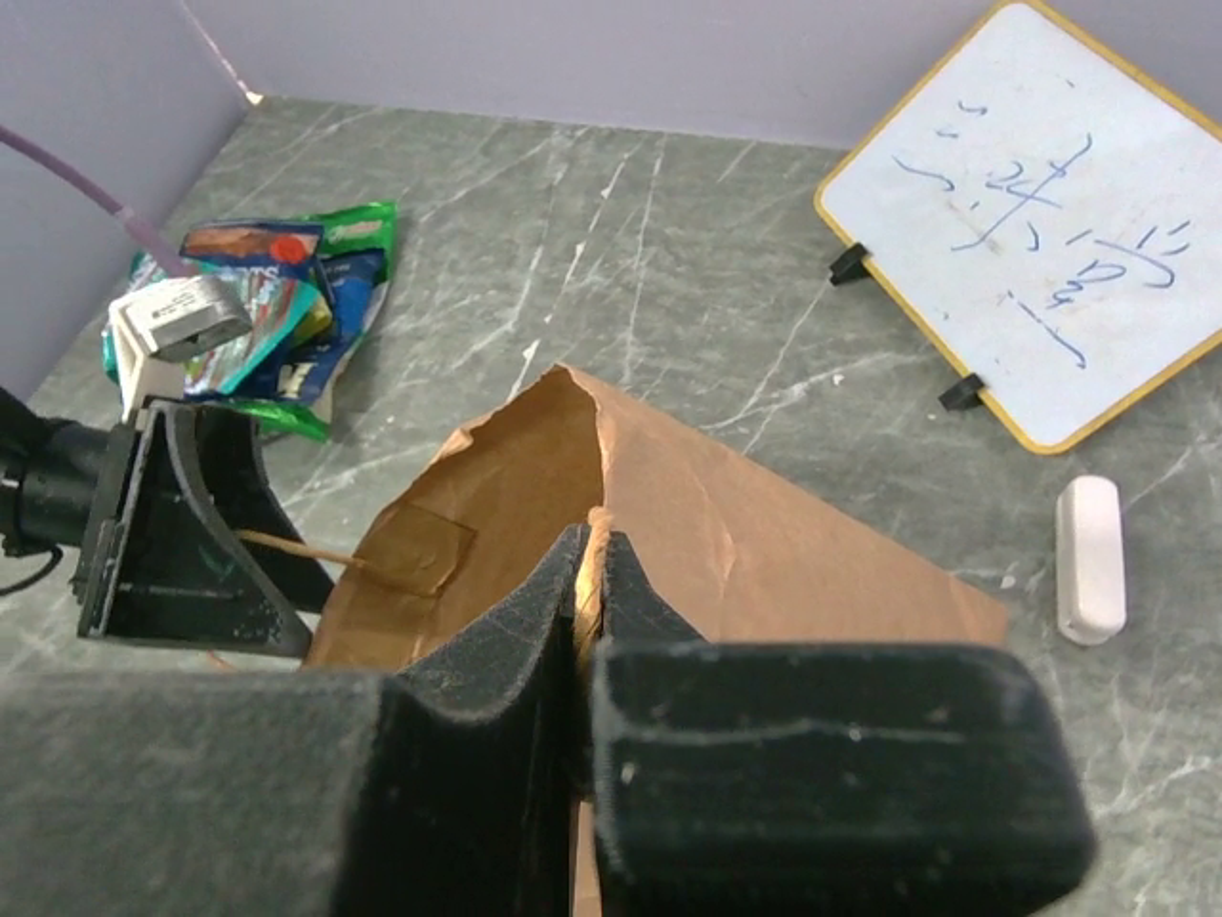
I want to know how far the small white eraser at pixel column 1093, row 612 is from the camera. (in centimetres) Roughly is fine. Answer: Roughly 45 centimetres
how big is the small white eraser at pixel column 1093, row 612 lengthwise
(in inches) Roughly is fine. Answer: Roughly 4 inches
